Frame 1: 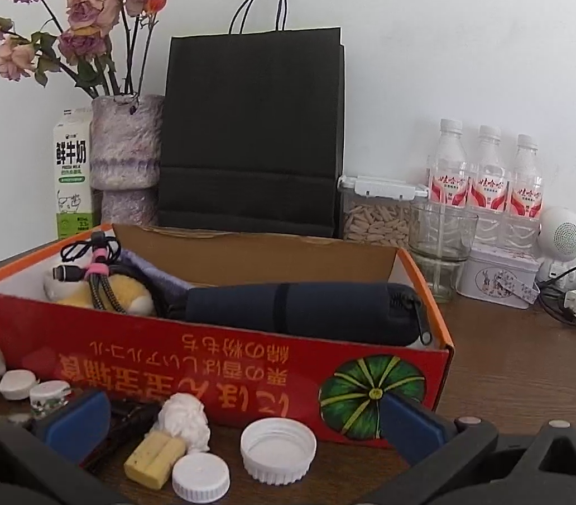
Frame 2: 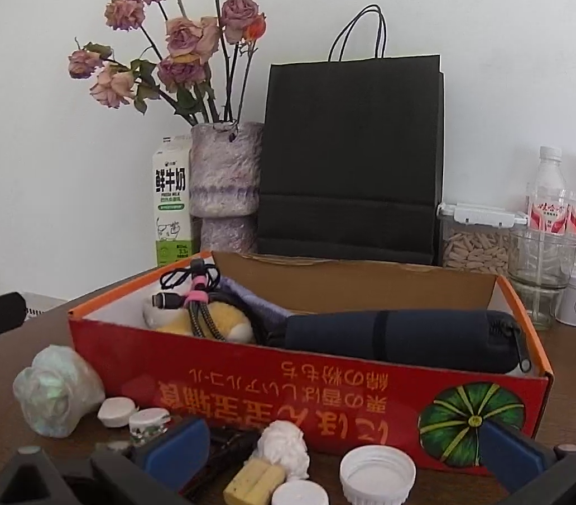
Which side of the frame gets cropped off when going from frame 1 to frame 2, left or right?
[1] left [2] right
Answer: 2
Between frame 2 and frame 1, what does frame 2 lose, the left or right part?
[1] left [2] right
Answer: 2
